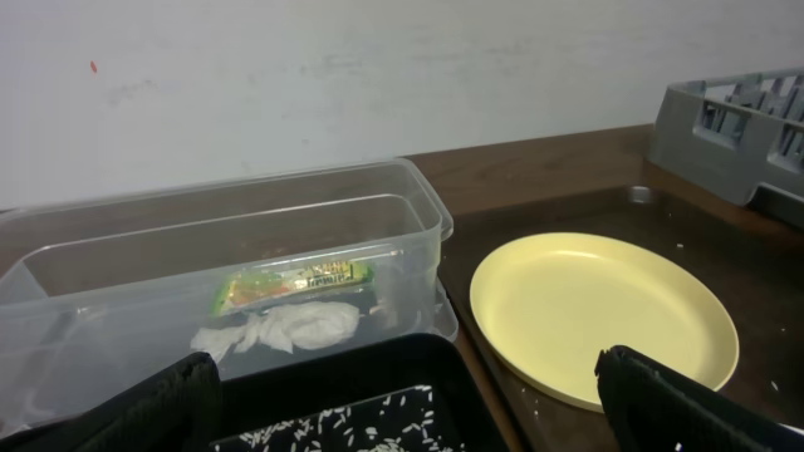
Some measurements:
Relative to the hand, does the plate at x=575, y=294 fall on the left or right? That's right.
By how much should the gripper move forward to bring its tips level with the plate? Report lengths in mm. 212 millimetres more.
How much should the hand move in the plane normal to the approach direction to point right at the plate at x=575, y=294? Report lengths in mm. Move the gripper 144 millimetres right and 130 millimetres down.
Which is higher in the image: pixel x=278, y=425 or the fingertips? The fingertips are higher in the image.
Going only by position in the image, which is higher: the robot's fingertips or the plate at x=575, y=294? In the image, the plate at x=575, y=294 appears higher than the robot's fingertips.
